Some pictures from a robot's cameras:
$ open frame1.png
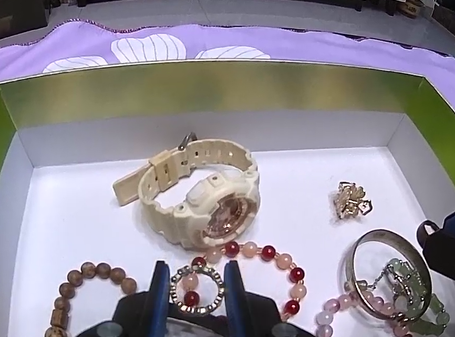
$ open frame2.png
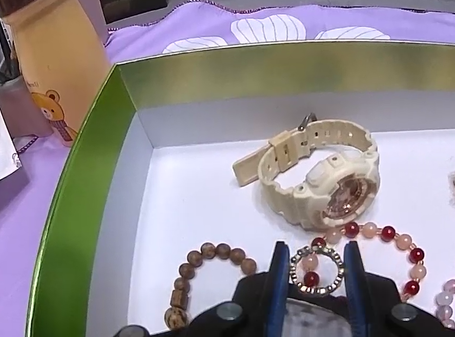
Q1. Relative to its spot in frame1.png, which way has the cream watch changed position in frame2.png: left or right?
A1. right

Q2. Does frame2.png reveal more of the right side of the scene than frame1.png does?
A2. no

